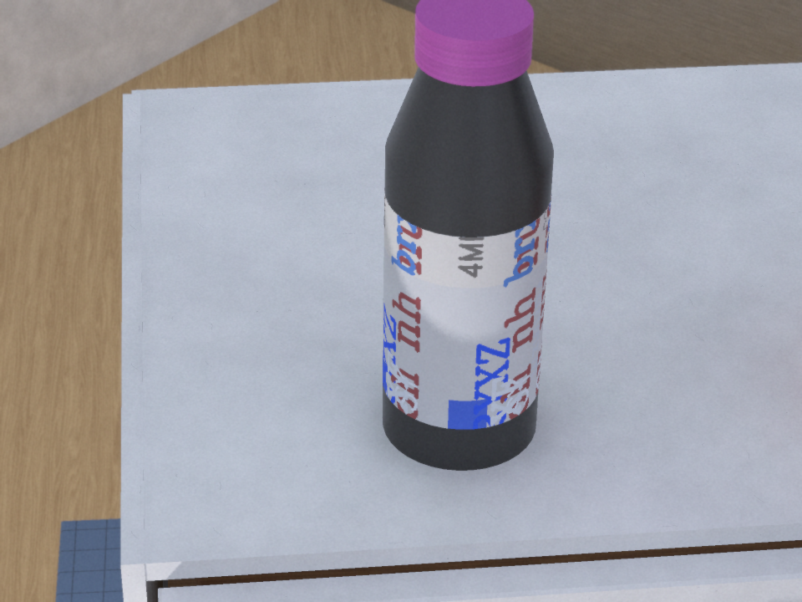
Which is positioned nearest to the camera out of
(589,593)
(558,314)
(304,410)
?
(589,593)

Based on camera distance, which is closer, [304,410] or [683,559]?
[683,559]

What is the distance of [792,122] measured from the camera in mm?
747

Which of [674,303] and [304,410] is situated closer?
[304,410]

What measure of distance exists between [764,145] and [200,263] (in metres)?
0.207

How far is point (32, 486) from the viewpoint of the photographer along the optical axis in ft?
9.751

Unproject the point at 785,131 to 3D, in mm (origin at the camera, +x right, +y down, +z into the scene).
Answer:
(136, -60, 742)

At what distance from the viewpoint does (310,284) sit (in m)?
0.662

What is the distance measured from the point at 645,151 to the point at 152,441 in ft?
0.736

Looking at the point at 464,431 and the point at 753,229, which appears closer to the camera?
the point at 464,431

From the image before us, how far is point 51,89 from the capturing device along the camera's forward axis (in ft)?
12.327

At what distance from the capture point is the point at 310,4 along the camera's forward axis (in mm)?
4170

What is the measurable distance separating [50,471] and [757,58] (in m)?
1.464

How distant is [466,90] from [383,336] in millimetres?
88

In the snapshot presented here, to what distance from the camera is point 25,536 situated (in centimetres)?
288.6

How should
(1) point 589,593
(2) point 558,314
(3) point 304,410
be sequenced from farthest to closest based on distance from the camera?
(2) point 558,314 → (3) point 304,410 → (1) point 589,593

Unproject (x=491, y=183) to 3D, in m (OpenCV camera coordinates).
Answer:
(0.023, -0.030, 0.535)

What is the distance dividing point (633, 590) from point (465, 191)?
4.71 inches

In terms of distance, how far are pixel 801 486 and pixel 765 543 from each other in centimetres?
16.3

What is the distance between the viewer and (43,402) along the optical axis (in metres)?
3.127

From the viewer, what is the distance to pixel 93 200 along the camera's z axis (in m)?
3.579

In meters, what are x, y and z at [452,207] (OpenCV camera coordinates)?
(0.013, -0.024, 0.538)

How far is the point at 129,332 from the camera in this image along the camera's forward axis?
63.9cm
